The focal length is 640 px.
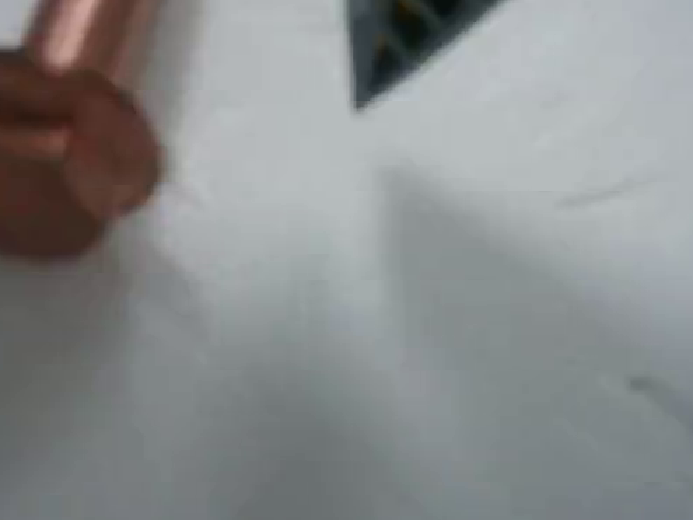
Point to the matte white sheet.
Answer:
(513,363)

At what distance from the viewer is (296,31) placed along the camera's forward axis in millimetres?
113

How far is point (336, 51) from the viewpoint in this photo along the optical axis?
0.11 meters

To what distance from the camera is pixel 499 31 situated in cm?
10.9

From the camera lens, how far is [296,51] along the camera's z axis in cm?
11.4

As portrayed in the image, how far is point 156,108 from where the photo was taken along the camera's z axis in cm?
12.0

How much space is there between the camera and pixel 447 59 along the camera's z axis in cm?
11.2

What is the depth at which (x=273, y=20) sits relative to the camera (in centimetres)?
11.2
